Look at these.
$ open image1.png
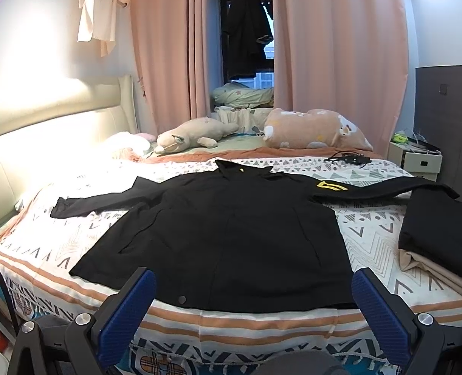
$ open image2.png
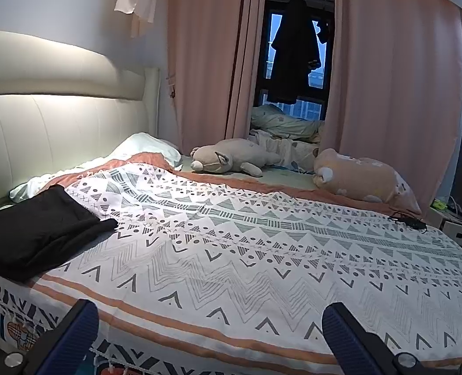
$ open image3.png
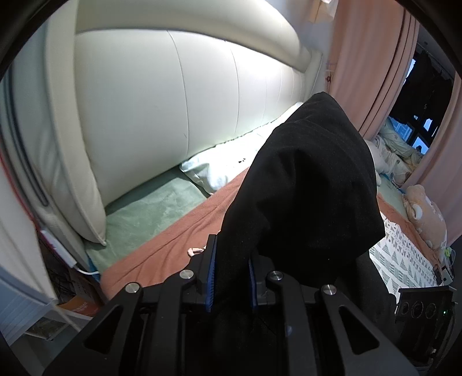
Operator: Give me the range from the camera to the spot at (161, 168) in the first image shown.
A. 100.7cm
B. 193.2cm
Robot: A
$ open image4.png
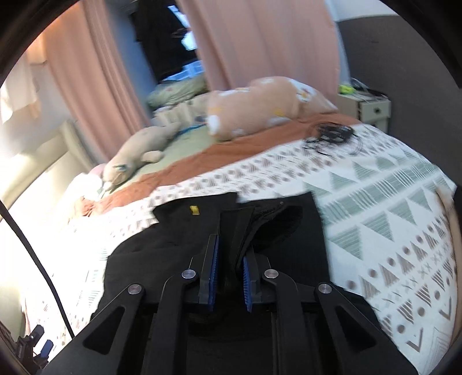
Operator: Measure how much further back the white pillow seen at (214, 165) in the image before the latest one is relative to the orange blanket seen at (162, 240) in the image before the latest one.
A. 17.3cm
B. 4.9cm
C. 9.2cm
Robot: A
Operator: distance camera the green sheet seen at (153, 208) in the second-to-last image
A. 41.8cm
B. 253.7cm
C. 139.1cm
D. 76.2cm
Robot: A
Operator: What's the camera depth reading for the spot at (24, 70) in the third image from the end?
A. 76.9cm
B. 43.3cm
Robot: A
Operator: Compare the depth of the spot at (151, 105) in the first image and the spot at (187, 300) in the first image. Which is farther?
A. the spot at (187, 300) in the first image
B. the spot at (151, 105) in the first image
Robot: B
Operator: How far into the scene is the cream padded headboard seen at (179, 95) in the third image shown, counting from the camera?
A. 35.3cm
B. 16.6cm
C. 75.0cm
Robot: A
